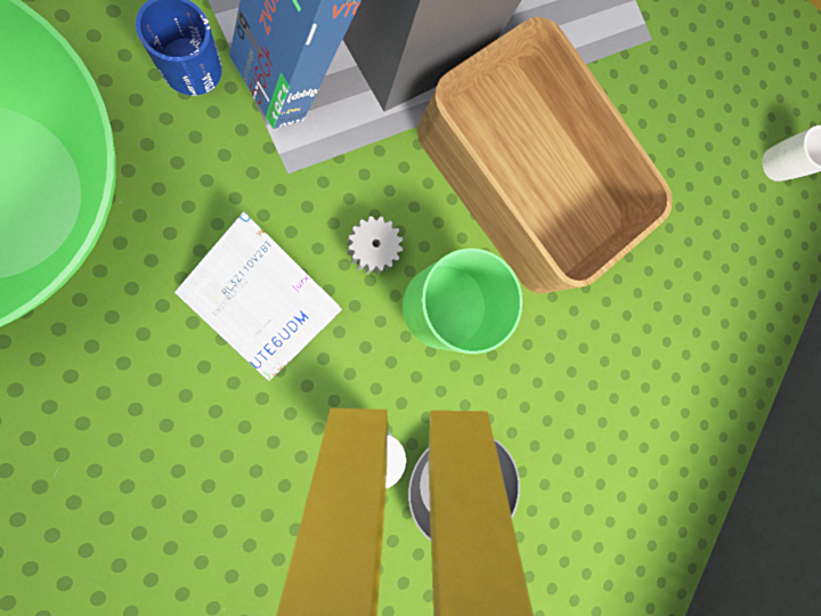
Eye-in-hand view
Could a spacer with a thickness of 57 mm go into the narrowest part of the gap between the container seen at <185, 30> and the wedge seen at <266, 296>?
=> Yes.
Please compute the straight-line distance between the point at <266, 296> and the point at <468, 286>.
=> 141 mm.
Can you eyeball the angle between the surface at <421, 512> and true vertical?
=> 36 deg.
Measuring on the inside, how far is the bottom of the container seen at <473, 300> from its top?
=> 57 mm.
